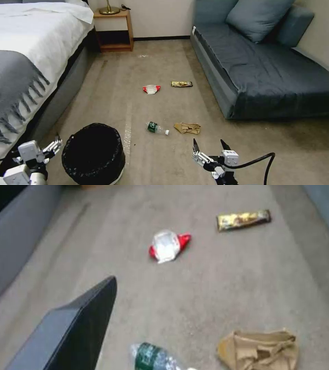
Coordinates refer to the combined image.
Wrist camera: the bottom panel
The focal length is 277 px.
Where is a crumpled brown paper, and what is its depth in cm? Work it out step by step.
Location: (258, 351)
Opposite edges: (217, 355), (298, 353)
Size in the image = √((298 - 217)² + (355 - 353)²) = 81 px
Real size ≈ 17.8 cm
Depth = focal length · real size / size in the image = 277 · 17.8 / 81 = 60.9 cm
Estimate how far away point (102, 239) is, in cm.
121.8
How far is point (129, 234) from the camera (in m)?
1.197
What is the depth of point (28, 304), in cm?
98.7
